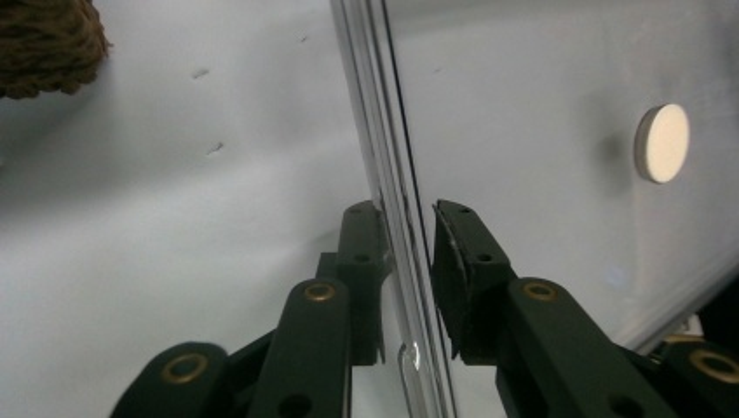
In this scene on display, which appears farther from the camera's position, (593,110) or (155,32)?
(593,110)

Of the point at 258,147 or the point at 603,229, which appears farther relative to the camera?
the point at 603,229

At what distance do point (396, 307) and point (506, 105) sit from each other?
9.3 centimetres

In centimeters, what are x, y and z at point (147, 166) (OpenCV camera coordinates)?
(-6.1, -1.1, 10.3)

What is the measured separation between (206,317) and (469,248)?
6.9 cm

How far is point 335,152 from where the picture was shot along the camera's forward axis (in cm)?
10.7

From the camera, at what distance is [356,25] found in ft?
0.355

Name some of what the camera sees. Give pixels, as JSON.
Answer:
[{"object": "round white knob", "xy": [663, 143]}]

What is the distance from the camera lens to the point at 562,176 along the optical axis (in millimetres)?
170

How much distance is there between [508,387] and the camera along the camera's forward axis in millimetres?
68

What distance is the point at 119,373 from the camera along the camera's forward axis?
0.316 ft

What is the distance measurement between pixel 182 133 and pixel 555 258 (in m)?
0.160

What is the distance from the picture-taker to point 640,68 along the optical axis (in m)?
0.199

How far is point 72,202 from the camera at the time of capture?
0.095 m

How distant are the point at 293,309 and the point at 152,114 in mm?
74

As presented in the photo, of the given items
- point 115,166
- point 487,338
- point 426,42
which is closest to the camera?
point 487,338

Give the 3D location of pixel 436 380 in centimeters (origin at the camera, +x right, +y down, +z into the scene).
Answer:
(2.2, 5.5, 12.0)

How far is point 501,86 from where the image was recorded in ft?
0.491
